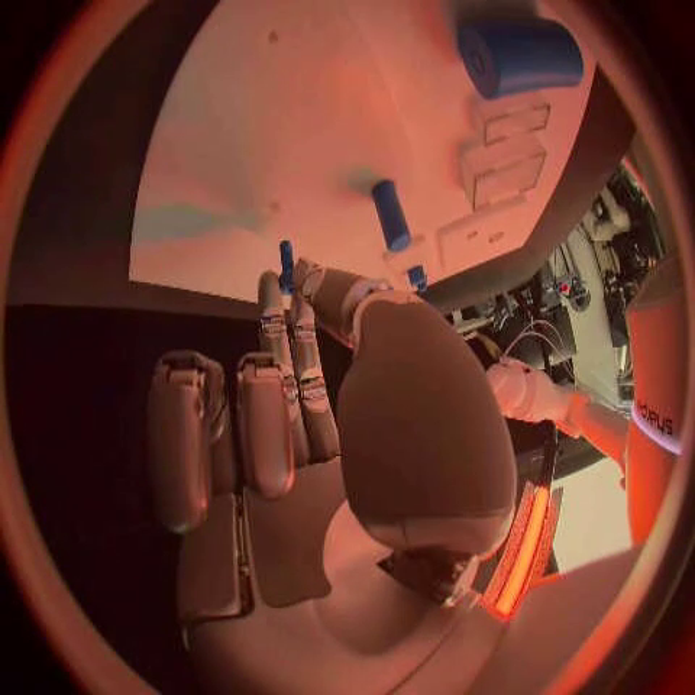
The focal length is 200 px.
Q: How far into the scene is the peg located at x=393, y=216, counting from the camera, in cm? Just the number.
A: 10.4
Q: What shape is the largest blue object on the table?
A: A cylinder
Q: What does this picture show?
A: A robot hand reaches toward a pale table with blue cylinders and clear blocks on it, under a reddish light.
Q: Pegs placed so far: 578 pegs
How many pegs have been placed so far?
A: So far, 578 pegs have been placed.
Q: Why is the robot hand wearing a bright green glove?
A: It isn't wearing a green glove
